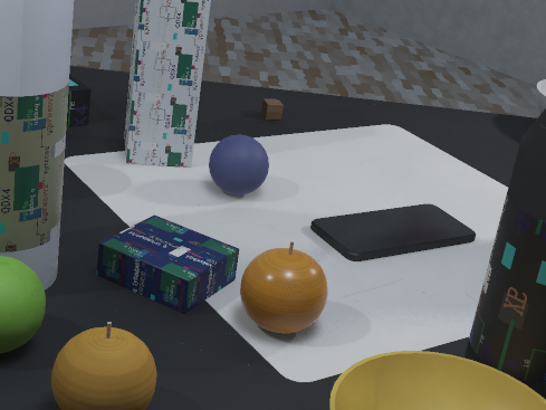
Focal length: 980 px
Where along the depth axis is the bottle located at <2, 76>, counting from the camera?

Looks like 63.2cm.

What's the distance from my viewpoint to the block located at <271, 108>?

Around 112.9cm.

Find the distance between the phone located at <392, 231> and the camera.

Around 88.3cm.

Need depth of the point at <528, 134> from the camera.

Maybe 60.2cm.

Could you tell me how far apart the phone located at <392, 231> and the block located at <271, 108> really are?

~30.2cm

Tell me the distance from the viewpoint to the point at <524, 139>.

The depth is 60.5cm.

What is the depth value of the point at <211, 385>?

Around 64.5cm.

